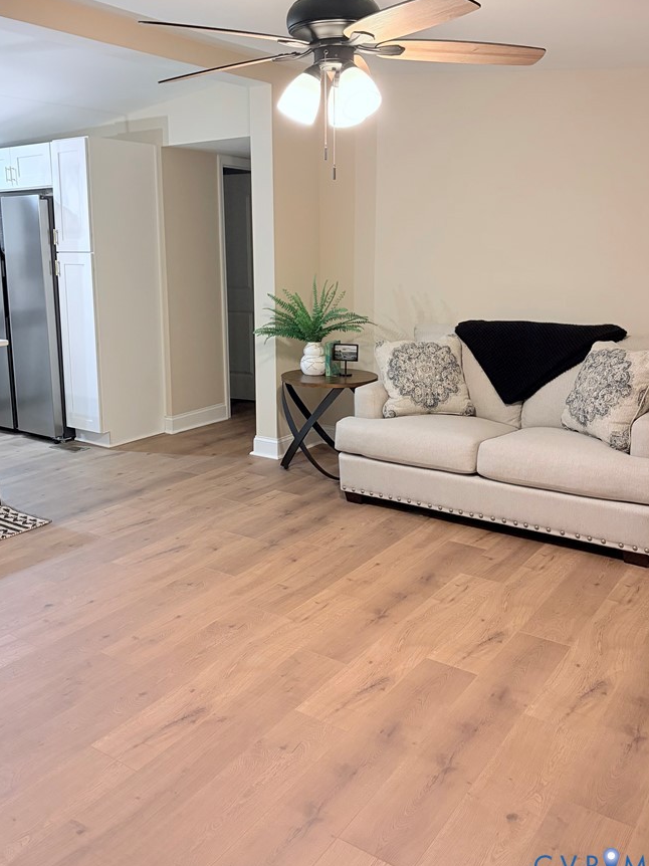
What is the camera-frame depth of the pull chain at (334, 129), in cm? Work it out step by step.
Edges: (333, 75), (334, 181)
Actual size across the view ~ 32.9 cm
Size in pixels = sqrt((334 - 333)**2 + (181 - 75)**2) = 106 px
Focal length ~ 770 px
Distance = focal length * actual size / size in pixels = 770 * 32.9 / 106 = 239.0 cm
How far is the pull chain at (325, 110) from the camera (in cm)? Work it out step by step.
Edges: (325, 71), (325, 161)
Actual size across the view ~ 28.0 cm
Size in pixels = 161 - 71 = 90 px
Distance = focal length * actual size / size in pixels = 770 * 28.0 / 90 = 239.6 cm
